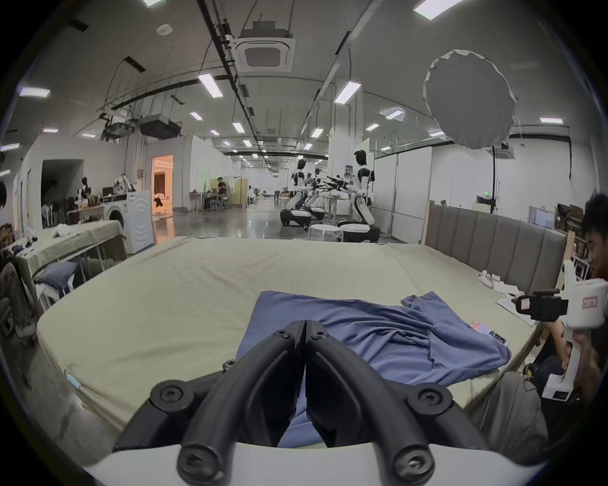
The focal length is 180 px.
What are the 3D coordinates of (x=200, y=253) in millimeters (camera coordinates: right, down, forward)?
(-529, 51, 840)

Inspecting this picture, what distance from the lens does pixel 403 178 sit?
122.37 inches

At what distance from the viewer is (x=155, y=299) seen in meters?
0.41

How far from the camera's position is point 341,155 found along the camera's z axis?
19.552 ft

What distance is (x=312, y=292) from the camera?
569 millimetres

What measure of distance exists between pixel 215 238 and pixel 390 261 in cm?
108.7

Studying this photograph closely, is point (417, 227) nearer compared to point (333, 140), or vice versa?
point (417, 227)

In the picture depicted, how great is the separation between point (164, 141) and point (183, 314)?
8476 mm

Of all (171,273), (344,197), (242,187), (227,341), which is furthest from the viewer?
(242,187)

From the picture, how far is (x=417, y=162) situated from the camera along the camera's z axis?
8.585ft

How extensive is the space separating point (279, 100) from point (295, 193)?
5554 mm

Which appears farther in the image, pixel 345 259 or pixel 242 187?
pixel 242 187

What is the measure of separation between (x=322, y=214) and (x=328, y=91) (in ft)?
16.57

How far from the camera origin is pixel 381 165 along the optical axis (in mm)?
3909

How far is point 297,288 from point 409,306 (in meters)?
0.37

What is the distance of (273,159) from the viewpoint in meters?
7.77

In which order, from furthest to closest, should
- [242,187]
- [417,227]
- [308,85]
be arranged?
[242,187]
[308,85]
[417,227]

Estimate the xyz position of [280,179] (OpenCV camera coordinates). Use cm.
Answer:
(-107.1, -295.2, 808.1)

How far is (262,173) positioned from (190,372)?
853.2 cm

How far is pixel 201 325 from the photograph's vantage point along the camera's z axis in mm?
363

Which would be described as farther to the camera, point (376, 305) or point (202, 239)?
point (202, 239)

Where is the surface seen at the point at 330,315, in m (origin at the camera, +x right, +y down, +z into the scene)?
(0.070, 0.188, 0.448)

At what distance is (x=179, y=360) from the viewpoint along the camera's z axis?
250 millimetres
